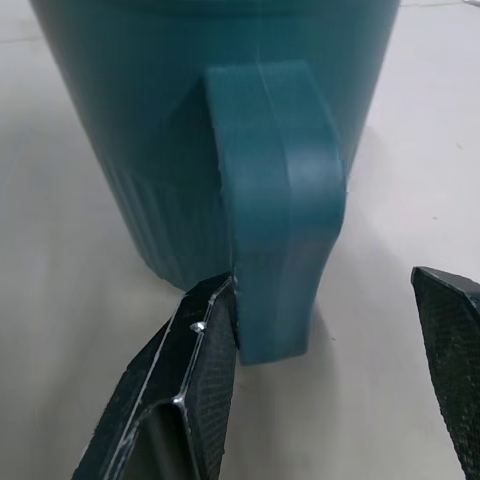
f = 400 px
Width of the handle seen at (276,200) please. 0.019 meters or so.
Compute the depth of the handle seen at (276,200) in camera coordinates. Close to 0.061 meters.
